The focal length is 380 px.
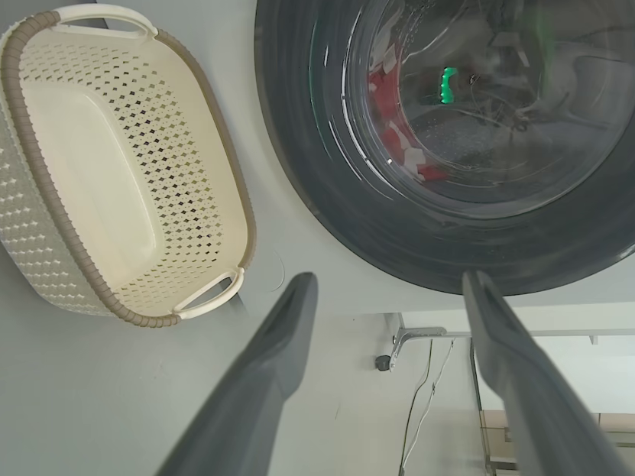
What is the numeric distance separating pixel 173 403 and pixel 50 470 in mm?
166

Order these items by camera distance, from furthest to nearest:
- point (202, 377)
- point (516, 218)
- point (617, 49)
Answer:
point (202, 377), point (516, 218), point (617, 49)

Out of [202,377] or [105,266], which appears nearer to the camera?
[105,266]

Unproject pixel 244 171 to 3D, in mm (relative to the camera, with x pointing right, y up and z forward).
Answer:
(-85, 80, 475)

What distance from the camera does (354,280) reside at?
51.0 cm

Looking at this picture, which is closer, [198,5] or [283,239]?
[198,5]

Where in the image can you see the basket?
(1, 179)

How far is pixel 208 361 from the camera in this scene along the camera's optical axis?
24.77 inches

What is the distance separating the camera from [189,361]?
0.59m

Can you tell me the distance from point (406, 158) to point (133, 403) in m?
0.44

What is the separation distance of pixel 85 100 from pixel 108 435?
1.232ft

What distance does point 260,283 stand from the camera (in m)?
0.57

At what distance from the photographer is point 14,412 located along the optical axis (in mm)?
384

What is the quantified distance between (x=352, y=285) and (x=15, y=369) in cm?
35.4

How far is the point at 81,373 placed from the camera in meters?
0.45

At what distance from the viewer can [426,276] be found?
425 millimetres

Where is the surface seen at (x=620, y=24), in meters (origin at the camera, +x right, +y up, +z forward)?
(0.269, 0.192, 0.278)

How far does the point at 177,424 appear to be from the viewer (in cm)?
55.6
